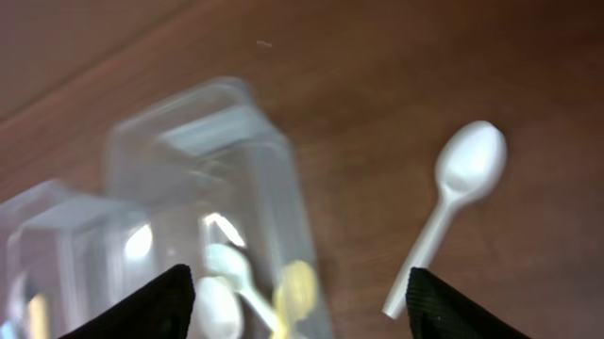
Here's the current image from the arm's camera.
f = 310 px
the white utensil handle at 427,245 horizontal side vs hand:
right
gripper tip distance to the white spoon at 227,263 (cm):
21.1
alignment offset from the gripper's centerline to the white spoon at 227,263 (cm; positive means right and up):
-6.8, -12.9
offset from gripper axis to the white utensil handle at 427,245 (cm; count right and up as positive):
10.2, -8.7
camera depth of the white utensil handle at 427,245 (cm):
24.6
